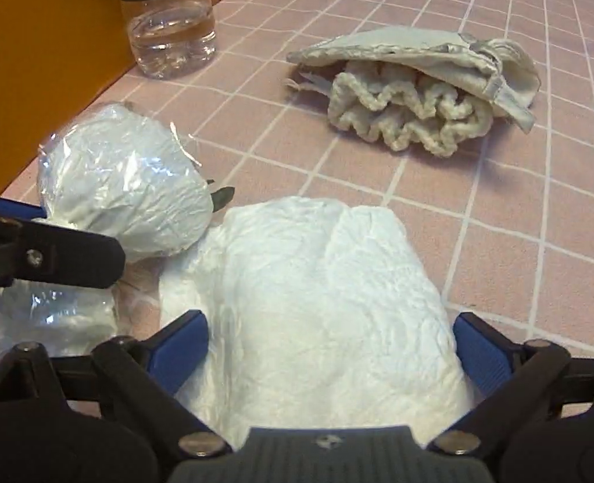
> The spot at column 493, row 54 to the cloth pouch at column 414, row 90, how far? A rough figure will do. Reply in plain English.
The distance of the spot at column 493, row 54 from the cloth pouch at column 414, row 90 is about 4 centimeters.
> The crumpled white cloth at column 326, row 288 to the spot at column 278, row 320, how far? A rough figure will do. Reply in plain English.
The distance of the crumpled white cloth at column 326, row 288 from the spot at column 278, row 320 is about 2 centimeters.
> The spot at column 240, row 320 to the spot at column 479, row 354, how far? A rough figure will do. Reply in plain English.
The distance of the spot at column 240, row 320 from the spot at column 479, row 354 is about 7 centimeters.
